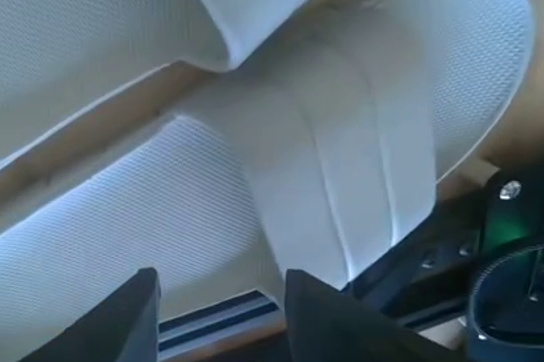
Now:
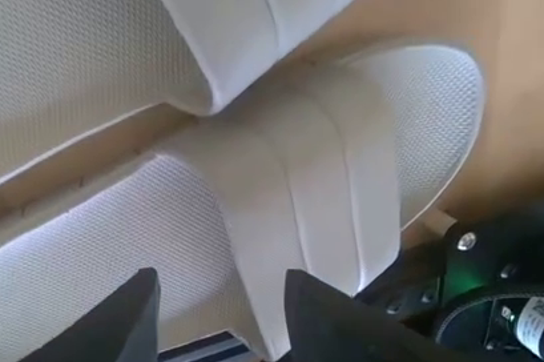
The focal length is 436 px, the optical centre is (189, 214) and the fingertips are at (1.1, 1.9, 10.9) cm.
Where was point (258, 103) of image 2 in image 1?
[278, 54]
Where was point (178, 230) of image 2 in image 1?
[203, 192]
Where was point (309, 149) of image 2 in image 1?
[334, 101]
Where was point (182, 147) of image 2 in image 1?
[200, 106]
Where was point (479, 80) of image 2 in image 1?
[527, 10]
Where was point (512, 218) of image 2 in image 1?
out of view
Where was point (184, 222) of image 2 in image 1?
[208, 183]
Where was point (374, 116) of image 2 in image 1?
[406, 61]
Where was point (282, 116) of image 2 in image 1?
[305, 67]
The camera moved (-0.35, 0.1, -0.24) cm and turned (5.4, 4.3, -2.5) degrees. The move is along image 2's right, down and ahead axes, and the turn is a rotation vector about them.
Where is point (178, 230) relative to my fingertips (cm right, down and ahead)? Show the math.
Same point in image 1: (203, 192)
Lens distortion: small
Corrected for the turn = (203, 192) rotated by (-5.4, -4.3, 2.5) degrees = (170, 233)
Shift in x = 170 − 178 = -8 px, too small to triangulate
Depth ≈ 18.5 cm
Right of the camera = (x − centre x) × depth / focal length = (178 − 189) × 18.5 / 436 = -0.5 cm
Down from the camera = (y − centre y) × depth / focal length = (230 − 214) × 18.5 / 436 = 0.7 cm
From the fingertips = (right, down, depth) − fingertips = (-0.5, 0.7, 18.5) − (1.1, 1.9, 10.9) = (-1.6, -1.2, 7.6) cm
Between the fingers? no
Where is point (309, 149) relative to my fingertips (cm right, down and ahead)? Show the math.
Same point in image 1: (334, 101)
Lens distortion: small
Corrected for the turn = (334, 101) rotated by (-5.4, -4.3, 2.5) degrees = (300, 151)
Shift in x = 300 − 309 = -9 px, too small to triangulate
Depth ≈ 14.8 cm
Right of the camera = (x − centre x) × depth / focal length = (309 − 189) × 14.8 / 436 = 4.1 cm
Down from the camera = (y − centre y) × depth / focal length = (149 − 214) × 14.8 / 436 = -2.2 cm
From the fingertips = (right, down, depth) − fingertips = (4.1, -2.2, 14.8) − (1.1, 1.9, 10.9) = (3.0, -4.1, 3.9) cm
Between the fingers? no
